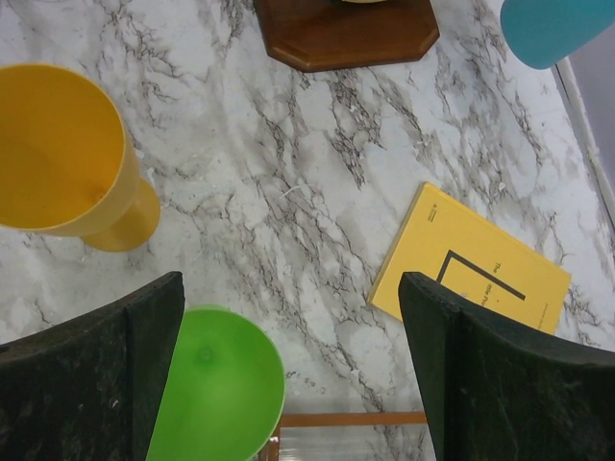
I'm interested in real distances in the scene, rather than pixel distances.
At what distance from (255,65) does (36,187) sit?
0.805 ft

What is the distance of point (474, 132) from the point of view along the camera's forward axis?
457 mm

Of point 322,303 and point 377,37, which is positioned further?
point 377,37

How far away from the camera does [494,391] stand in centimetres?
7.7

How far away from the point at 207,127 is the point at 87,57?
0.126m

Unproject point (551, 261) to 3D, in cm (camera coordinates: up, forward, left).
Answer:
(-3.5, 44.0, -28.4)

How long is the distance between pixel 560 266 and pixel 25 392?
0.534 meters

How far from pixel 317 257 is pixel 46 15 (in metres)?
0.343

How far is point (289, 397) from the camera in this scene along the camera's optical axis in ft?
1.166

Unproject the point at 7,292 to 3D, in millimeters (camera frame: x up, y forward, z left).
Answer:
(-50, 310, 251)

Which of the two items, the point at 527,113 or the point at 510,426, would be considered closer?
the point at 510,426

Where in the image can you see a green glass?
[216, 384]

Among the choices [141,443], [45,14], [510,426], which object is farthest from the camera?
[45,14]

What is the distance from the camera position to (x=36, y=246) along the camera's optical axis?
0.320 meters

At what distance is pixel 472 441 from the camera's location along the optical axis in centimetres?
8.8

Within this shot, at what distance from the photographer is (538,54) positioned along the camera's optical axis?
35.6 cm

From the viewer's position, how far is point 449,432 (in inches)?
3.97

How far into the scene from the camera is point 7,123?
0.203 meters
